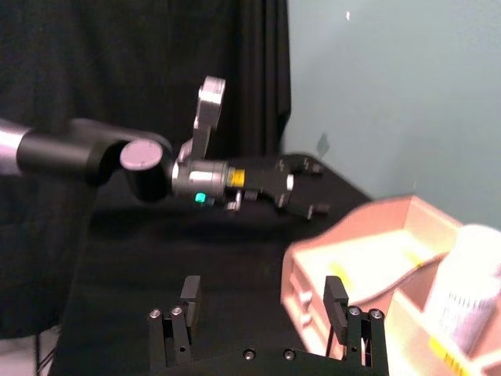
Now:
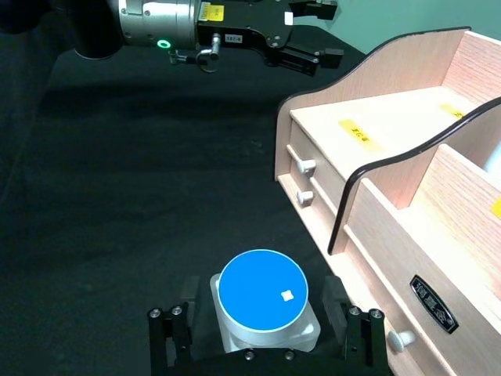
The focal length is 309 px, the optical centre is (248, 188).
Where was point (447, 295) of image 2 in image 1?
out of view
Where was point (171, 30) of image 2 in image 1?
[207, 189]
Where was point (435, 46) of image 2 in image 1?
[393, 208]
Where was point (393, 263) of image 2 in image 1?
out of view
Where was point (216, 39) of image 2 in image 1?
[239, 195]
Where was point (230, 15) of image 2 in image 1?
[249, 178]
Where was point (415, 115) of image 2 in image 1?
[382, 259]
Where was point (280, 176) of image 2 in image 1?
[285, 301]
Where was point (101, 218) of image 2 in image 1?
[144, 333]
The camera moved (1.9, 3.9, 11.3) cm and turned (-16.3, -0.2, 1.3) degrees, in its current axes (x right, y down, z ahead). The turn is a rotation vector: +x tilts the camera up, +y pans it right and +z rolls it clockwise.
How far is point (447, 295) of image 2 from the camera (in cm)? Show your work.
Match in image 1: out of view, so can't triangulate
Estimated depth ~ 14.8 cm
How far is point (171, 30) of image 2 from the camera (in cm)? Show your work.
Match in image 1: (207, 189)
Lens distortion: small
Corrected for the turn = (207, 189) rotated by (16.3, 0.2, -1.3) degrees = (205, 100)
Parallax in y = 100 - 30 = 70 px
Pixels from centre = 100 - 188 = -88 px
Depth = (focal length * move down - pixels from centre * move ahead) / parallax = (309 * 3.9 - (-88) * 11.3) / 70 = (1205.1 - (-994.4)) / 70 = 2199.5 / 70 = 31.4 cm
